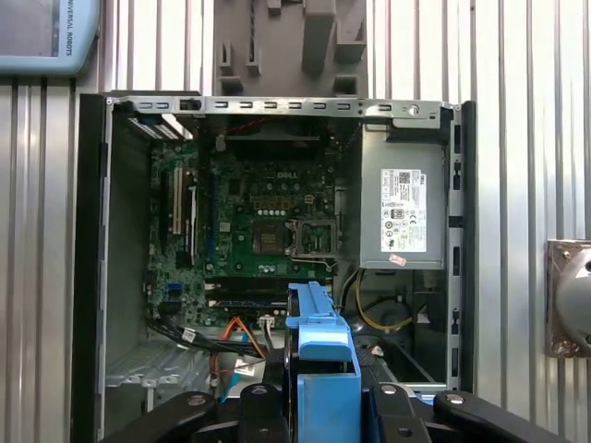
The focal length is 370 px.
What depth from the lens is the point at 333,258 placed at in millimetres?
473

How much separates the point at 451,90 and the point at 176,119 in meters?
0.374

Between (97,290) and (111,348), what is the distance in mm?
65

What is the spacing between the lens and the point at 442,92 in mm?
508

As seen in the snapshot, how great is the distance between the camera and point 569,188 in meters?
0.506

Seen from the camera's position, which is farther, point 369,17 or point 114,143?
point 369,17

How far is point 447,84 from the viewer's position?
0.509 m

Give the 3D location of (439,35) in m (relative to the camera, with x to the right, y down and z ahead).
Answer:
(0.205, -0.268, 0.511)

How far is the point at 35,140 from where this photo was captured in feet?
1.649

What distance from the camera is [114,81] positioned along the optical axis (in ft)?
1.661

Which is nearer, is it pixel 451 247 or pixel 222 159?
pixel 451 247

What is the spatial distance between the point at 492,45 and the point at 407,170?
0.315m

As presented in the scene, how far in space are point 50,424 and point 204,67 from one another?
532mm

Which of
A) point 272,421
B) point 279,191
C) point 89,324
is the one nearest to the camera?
point 272,421

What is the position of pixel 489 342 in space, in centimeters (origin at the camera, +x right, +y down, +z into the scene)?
(27.1, 16.2, 50.1)

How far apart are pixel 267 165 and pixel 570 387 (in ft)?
1.692

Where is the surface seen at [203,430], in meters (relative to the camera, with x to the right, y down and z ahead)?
(-0.025, 0.056, 0.100)

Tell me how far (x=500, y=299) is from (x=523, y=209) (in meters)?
0.130

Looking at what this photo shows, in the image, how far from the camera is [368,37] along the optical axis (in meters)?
0.511

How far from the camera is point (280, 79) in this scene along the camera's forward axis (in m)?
0.498

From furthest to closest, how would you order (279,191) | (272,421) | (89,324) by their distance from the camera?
(279,191), (89,324), (272,421)

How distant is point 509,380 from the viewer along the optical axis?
50.0 cm

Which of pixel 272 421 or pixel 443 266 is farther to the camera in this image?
pixel 443 266
